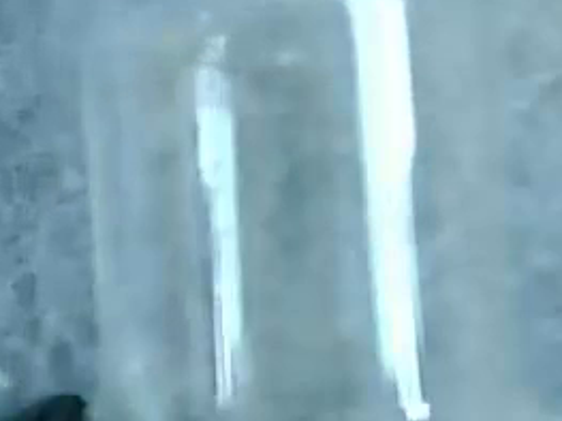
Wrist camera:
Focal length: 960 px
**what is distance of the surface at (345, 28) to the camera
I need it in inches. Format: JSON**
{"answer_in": 5}

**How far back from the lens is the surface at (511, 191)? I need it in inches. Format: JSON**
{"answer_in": 5}

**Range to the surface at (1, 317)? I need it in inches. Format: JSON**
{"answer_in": 4}

